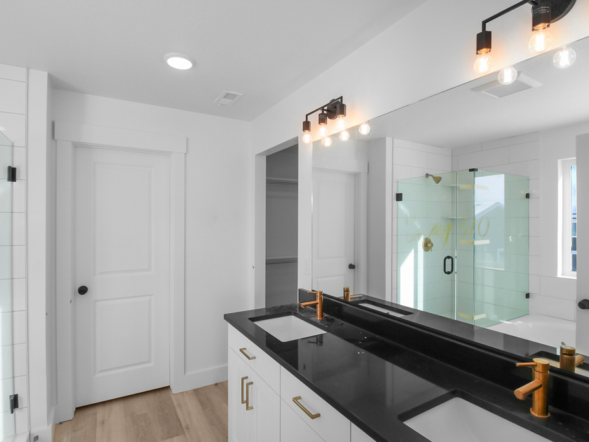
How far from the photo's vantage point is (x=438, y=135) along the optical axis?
4.59 feet

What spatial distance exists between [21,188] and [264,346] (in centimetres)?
180

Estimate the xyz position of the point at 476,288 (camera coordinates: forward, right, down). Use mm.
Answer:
(1287, 699, 262)

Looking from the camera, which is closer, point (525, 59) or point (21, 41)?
point (525, 59)

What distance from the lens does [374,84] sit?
170 cm

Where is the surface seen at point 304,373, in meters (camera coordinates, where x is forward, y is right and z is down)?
(1.22, 0.04, 0.56)

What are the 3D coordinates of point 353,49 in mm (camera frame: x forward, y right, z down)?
(1798, 317, -929)

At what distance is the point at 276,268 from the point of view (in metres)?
3.72

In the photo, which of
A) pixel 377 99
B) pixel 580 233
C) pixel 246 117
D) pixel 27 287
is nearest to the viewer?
pixel 580 233

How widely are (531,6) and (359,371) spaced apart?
1347 millimetres

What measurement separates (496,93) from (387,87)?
21.6 inches

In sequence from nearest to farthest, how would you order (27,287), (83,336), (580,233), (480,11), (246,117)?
(580,233) < (480,11) < (27,287) < (83,336) < (246,117)

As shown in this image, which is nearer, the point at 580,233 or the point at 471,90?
the point at 580,233

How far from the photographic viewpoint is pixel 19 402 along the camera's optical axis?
1.98 meters

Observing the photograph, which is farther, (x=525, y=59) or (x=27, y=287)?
(x=27, y=287)

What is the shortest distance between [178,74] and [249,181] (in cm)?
119

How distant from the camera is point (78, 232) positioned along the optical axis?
2.46 metres

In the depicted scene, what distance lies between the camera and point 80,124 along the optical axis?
2.38 meters

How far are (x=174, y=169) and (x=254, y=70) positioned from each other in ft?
3.75

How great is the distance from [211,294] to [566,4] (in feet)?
9.12

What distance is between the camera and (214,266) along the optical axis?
9.61 ft

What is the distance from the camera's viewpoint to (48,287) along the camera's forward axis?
2.19 m

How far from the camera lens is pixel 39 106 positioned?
205 centimetres
